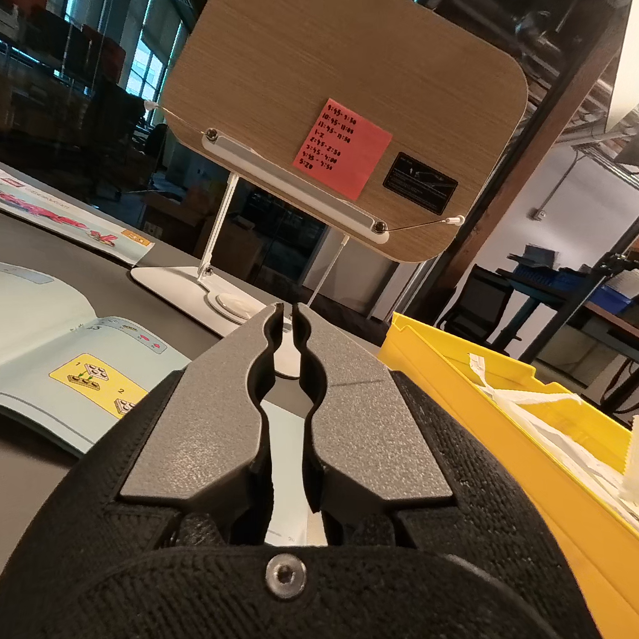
Q1. Which one is farther, camera-wise: the wooden book stand at (345, 82) or the surface at (529, 337)?
A1. The surface at (529, 337)

Q2. Which would the camera see as farther away: the surface at (435, 546) or the surface at (112, 138)?
A2. The surface at (112, 138)

Q3. If you measured from the camera, would the surface at (175, 152) or the surface at (226, 125) be closer?
A3. The surface at (226, 125)

Q4. How long would a straight line from the surface at (175, 152) to the surface at (226, 125) be, in feet?
A4. Around 16.7 feet

Q5. what depth is the surface at (564, 531) at
Report lengths in feet.
A5. Around 0.6 feet

Q6. Depth estimate for the surface at (49, 78), please. Report lengths in feet.
A6. Around 10.6 feet

